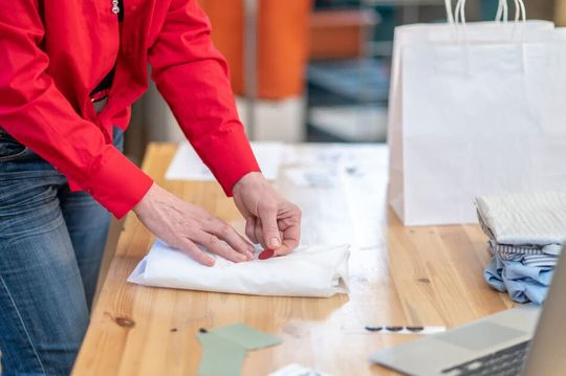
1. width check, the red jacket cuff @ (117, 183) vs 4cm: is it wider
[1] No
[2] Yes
2
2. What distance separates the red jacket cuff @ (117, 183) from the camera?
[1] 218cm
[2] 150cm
1
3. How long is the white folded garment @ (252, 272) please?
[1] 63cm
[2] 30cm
2
